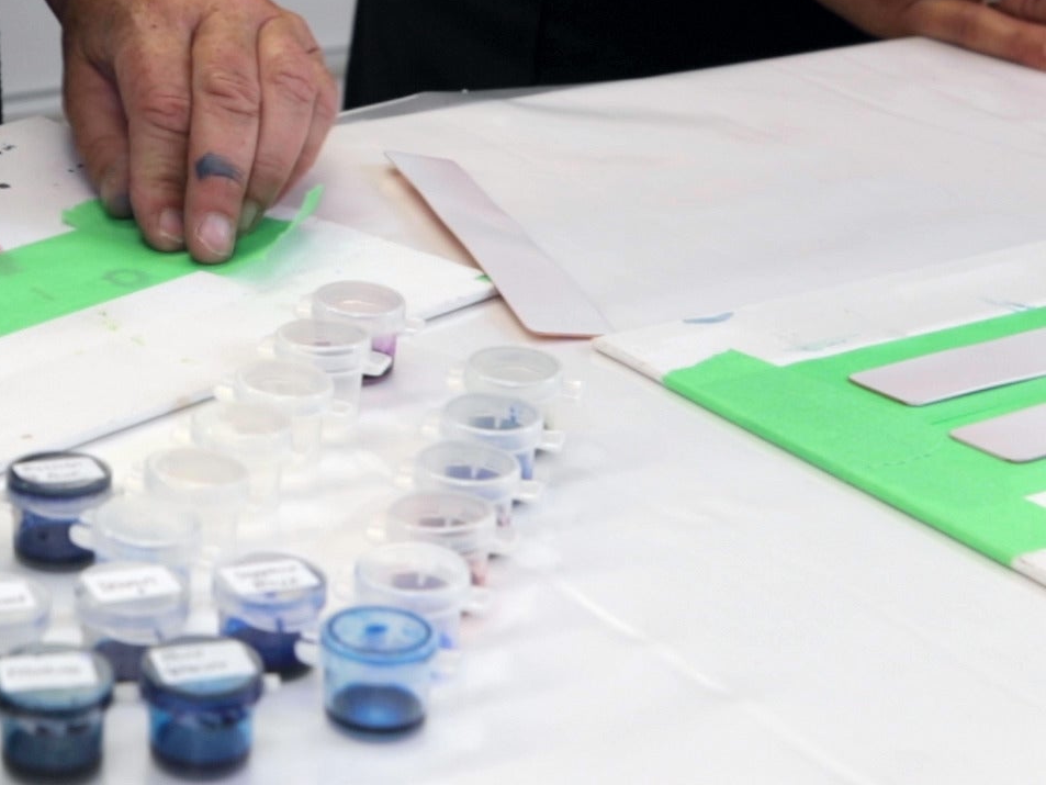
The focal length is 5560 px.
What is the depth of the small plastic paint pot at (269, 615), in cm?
136.6
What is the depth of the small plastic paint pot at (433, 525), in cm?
141.6
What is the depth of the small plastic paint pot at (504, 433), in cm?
146.8
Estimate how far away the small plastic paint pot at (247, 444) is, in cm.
146.0
